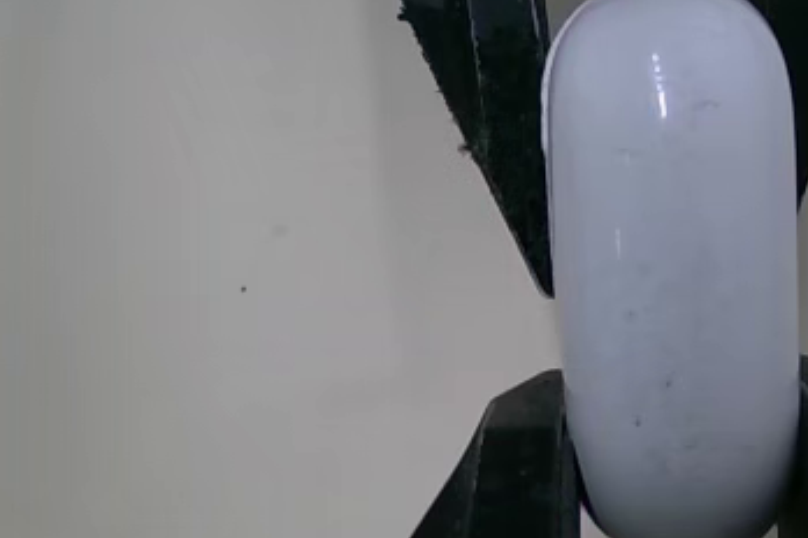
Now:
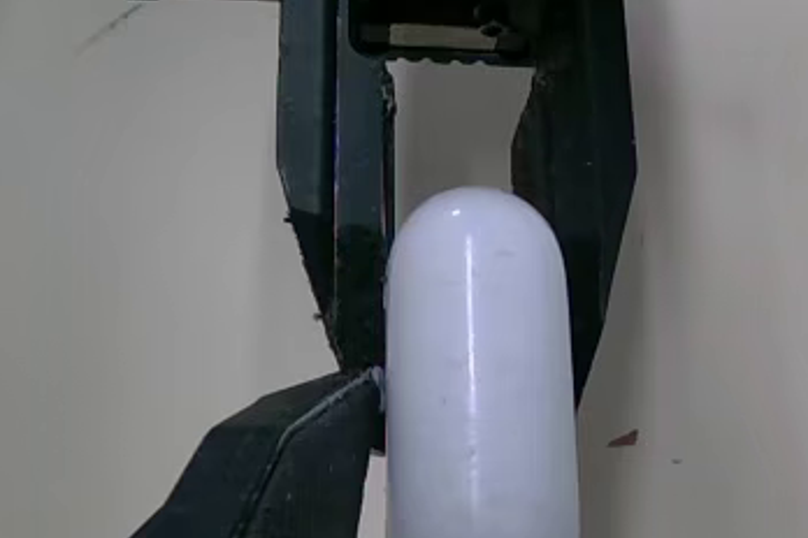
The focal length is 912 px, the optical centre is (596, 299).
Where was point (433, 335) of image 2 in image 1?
moved
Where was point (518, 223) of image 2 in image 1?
moved
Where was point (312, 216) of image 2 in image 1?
moved
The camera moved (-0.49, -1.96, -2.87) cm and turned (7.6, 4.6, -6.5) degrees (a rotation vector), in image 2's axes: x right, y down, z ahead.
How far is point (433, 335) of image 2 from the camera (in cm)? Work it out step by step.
Match in image 1: it moved, so can't triangulate
Estimated depth ≈ 9.7 cm
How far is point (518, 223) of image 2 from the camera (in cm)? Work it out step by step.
Match in image 1: it moved, so can't triangulate
Estimated depth ≈ 10.7 cm
